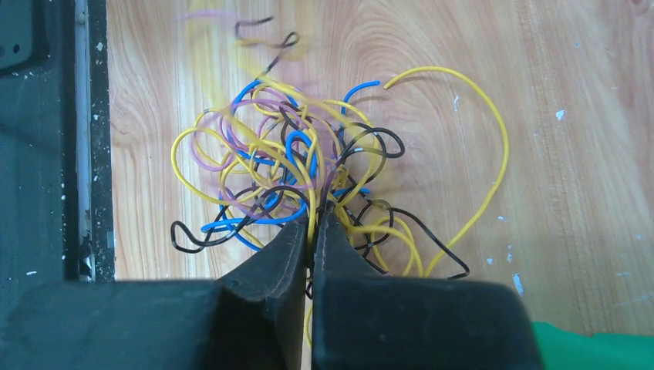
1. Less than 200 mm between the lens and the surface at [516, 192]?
Yes.
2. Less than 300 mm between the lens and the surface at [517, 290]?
Yes.
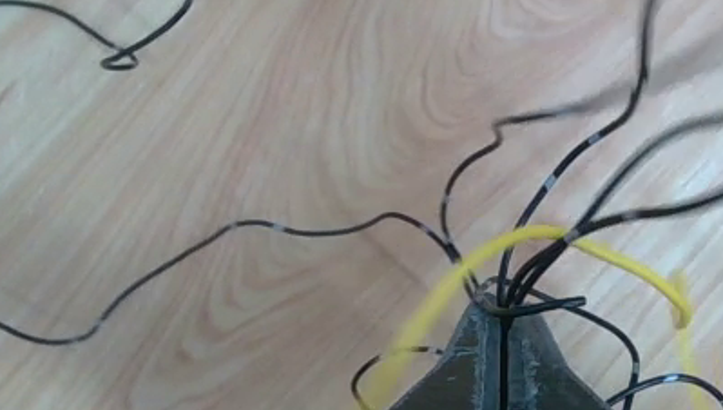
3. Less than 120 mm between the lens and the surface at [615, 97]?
No.
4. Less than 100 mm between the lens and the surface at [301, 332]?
No.
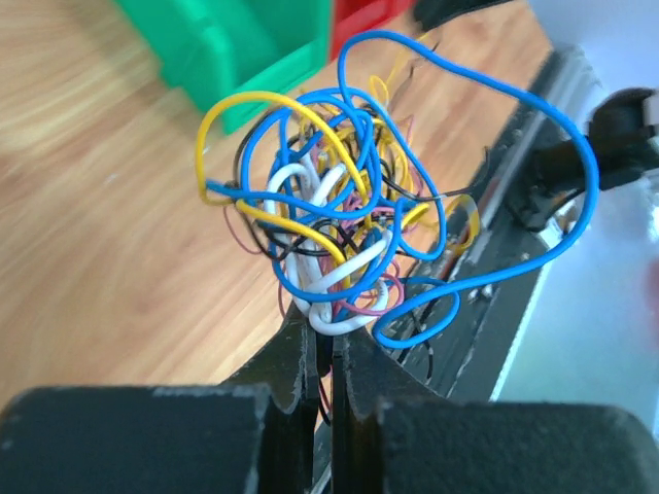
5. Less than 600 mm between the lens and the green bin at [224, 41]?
Yes.
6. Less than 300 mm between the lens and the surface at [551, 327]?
No.
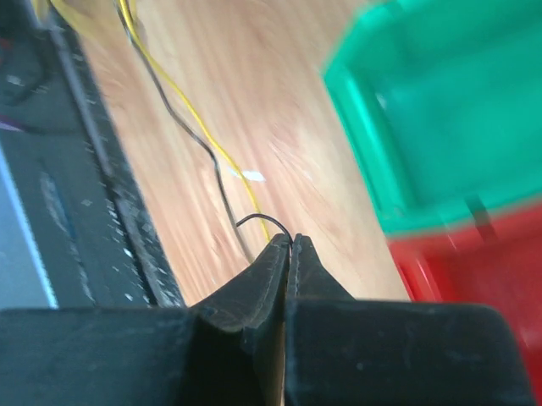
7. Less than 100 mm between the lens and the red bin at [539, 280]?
No.
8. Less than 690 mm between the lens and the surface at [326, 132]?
Yes.
